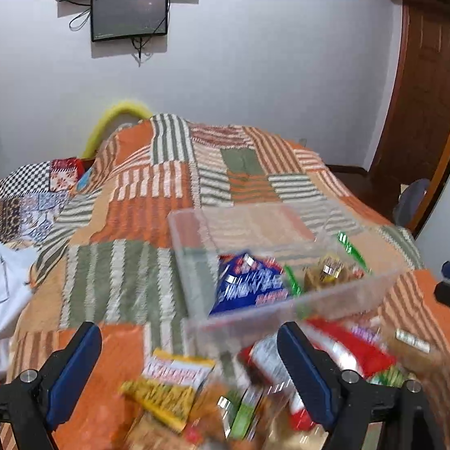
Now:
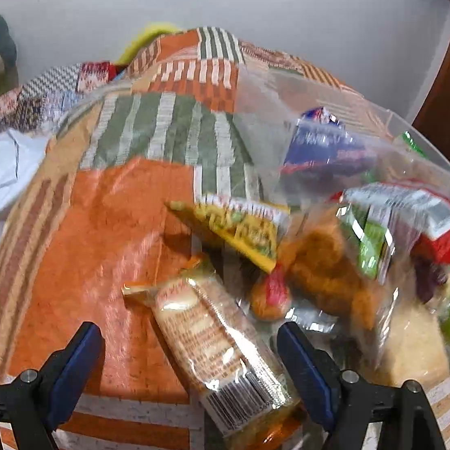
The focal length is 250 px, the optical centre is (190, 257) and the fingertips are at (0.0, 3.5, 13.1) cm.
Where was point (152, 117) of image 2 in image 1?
[107, 275]
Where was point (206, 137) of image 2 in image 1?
[151, 292]
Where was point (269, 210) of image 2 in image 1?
[194, 371]
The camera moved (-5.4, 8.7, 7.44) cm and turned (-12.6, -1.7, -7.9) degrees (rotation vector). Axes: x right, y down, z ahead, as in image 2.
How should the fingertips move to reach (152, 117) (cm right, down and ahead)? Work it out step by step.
Same point in image 1: (107, 275)
Lens distortion: too large to triangulate
Depth by eye ≈ 22.8 cm
Right of the camera ≈ -4.0 cm
Down from the camera ≈ -14.5 cm
Offset = (right, down, depth) − fingertips = (-4.0, -14.5, 22.8) − (0.0, 3.5, 13.1) = (-4.0, -18.0, 9.7) cm
Would closing now pinch that exact spot? no
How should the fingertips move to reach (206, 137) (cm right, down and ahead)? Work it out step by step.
Same point in image 1: (151, 292)
Lens distortion: too large to triangulate
Depth by eye ≈ 22.2 cm
Right of the camera ≈ 1.5 cm
Down from the camera ≈ -11.7 cm
Offset = (right, down, depth) − fingertips = (1.5, -11.7, 22.2) − (0.0, 3.5, 13.1) = (1.5, -15.2, 9.1) cm
Would closing now pinch that exact spot? no
